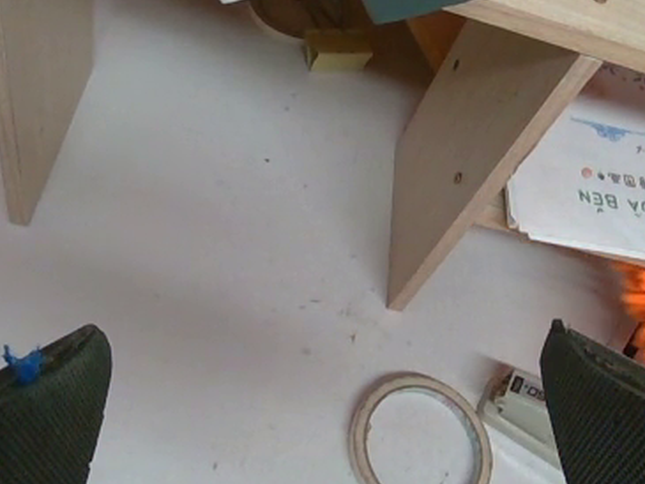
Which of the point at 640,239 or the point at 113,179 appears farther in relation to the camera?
the point at 113,179

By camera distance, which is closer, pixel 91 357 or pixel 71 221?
pixel 91 357

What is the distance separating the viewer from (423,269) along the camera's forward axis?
0.446 m

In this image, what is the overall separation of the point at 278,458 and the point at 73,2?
0.300 m

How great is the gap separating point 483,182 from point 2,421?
0.316m

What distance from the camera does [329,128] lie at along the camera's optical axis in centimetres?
56.3

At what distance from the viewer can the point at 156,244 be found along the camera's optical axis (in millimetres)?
463

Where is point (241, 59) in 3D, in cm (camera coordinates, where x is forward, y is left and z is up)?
(57.8, 6.7, 15.1)

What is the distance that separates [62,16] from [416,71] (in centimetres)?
32.5

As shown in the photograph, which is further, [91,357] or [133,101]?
[133,101]

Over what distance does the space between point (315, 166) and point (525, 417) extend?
0.781ft

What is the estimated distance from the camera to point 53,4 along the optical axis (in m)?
0.381

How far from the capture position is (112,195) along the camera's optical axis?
1.555 ft

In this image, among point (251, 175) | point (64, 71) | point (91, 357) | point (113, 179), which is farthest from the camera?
point (251, 175)

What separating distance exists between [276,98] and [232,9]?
0.340 ft

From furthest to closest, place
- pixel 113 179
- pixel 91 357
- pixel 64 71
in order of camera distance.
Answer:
pixel 113 179, pixel 64 71, pixel 91 357

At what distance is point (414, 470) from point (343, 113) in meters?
0.292

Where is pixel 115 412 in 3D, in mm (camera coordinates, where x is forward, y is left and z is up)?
(397, 118, -98)

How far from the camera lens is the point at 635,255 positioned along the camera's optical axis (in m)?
0.391

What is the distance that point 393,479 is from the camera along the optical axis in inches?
16.56

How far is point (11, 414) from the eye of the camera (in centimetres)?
10.3

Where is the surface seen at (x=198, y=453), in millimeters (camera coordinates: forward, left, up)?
(398, 71, -121)

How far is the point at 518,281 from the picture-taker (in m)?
0.532
